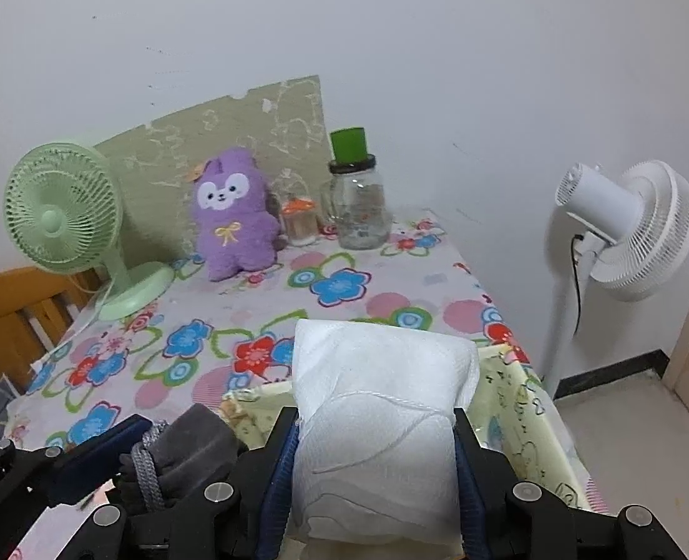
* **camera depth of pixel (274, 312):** 50 cm
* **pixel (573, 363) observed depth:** 100 cm
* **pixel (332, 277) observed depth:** 55 cm
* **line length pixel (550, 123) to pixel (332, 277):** 53 cm
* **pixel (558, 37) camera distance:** 55 cm
